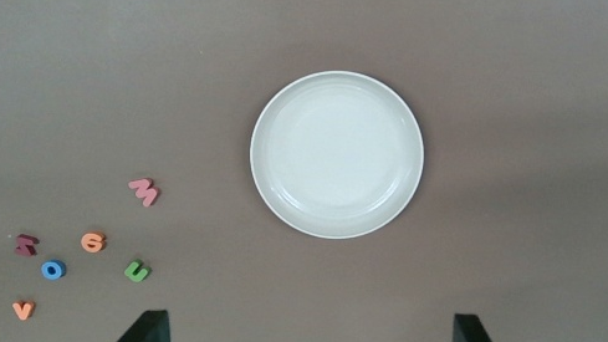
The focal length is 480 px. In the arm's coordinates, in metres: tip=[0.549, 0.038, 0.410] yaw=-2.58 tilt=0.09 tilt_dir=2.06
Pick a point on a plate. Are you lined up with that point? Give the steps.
Plate: pixel (337, 148)
Spot straight below the gripper: (337, 129)
Error right in the picture ~ 0.001 m
Error up in the picture ~ -0.023 m
Picture right, in the arm's axes = (cos(yaw), sin(yaw)) = (cos(-2.58), sin(-2.58)) = (-0.846, -0.533)
Picture up, in the arm's axes = (-sin(yaw), cos(yaw)) = (0.533, -0.846)
Move = error right * picture right + error up * picture up = 0.001 * (-0.846, -0.533) + (-0.023) * (0.533, -0.846) = (-0.013, 0.019) m
New position = tip + move = (0.549, 0.038) + (-0.013, 0.019) = (0.536, 0.057) m
Length of the move = sqrt((-0.013)**2 + 0.019**2) = 0.023 m
Lined up (within 0.02 m)? 0.023 >= 0.02, so no
